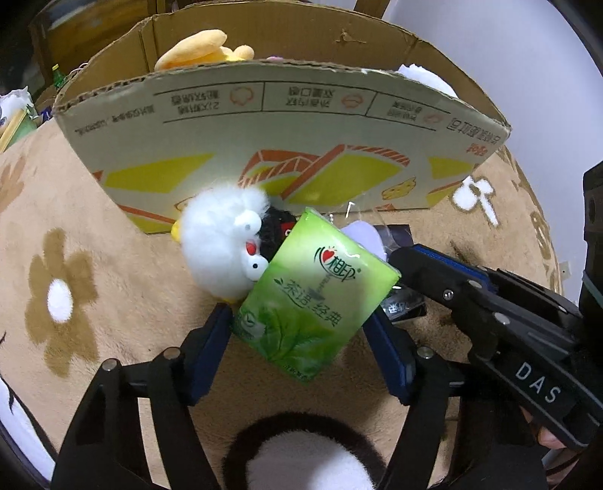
Query: Any idea how wide the green pack is?
Options: 1 cm | 2 cm | 5 cm
Result: 5 cm
Query: What's the depth to the green pack?
Options: 10 cm | 19 cm | 5 cm
Result: 10 cm
